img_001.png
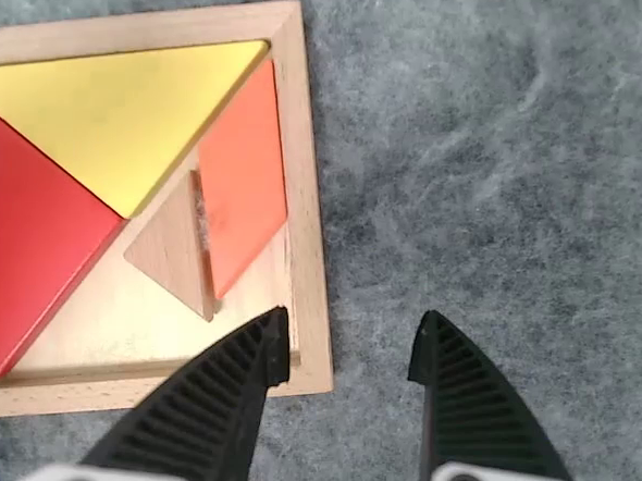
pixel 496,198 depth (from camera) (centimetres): 16.5
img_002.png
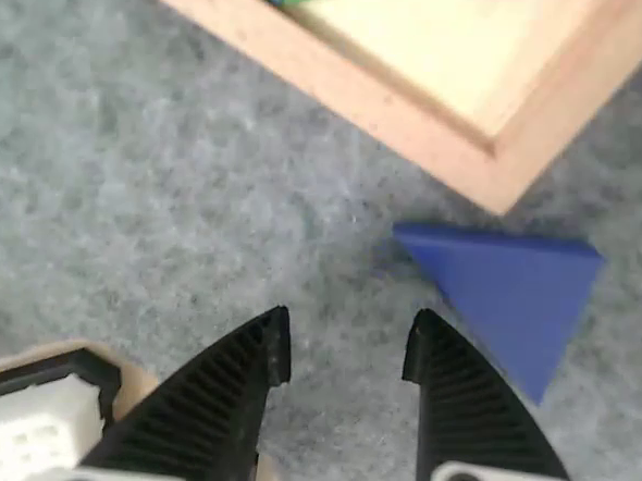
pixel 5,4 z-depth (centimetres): 10.4
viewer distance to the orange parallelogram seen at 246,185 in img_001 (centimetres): 16.0
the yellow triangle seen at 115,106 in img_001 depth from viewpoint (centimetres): 15.6
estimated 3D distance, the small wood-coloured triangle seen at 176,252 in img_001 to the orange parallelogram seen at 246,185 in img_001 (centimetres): 3.2
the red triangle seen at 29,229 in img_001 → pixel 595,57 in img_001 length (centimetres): 19.1
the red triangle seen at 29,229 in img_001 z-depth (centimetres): 16.2
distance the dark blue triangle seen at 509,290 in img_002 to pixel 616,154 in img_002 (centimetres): 4.2
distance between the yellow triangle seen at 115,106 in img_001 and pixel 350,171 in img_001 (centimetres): 7.8
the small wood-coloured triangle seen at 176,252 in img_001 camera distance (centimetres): 16.3
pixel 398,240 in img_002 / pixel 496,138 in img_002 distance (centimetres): 3.3
